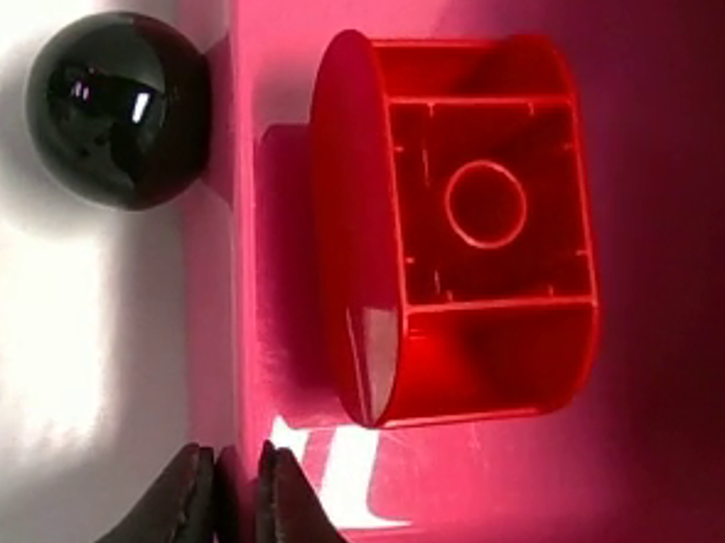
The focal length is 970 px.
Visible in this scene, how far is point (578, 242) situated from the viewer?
0.15m

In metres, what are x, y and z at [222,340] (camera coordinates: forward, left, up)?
(0.148, 0.022, -0.011)

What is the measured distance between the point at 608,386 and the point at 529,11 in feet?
0.25

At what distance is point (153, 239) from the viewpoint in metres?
0.17

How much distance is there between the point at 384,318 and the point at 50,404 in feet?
0.21

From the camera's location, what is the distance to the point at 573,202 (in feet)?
0.48

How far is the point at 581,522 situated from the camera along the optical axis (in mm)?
184

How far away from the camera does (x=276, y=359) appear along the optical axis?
0.17 metres

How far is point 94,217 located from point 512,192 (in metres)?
0.07

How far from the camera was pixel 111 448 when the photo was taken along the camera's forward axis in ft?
0.54

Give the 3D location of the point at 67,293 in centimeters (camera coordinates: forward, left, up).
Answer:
(16.7, 5.2, -0.4)

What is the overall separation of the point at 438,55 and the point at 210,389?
6.4 cm

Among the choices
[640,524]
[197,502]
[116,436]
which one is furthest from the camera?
[640,524]

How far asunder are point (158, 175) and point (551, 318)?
0.06 meters

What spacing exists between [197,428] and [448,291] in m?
0.05

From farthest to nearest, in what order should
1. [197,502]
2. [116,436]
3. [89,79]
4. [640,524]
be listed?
[640,524] > [116,436] > [89,79] > [197,502]

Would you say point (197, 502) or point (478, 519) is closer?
point (197, 502)

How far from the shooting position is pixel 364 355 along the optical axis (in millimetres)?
145

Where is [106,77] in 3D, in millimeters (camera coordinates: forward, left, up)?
(143, 38, 29)

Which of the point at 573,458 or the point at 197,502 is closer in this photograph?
the point at 197,502

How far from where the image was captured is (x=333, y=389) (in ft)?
0.57

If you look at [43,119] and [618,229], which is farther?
[618,229]

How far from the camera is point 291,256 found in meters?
0.17
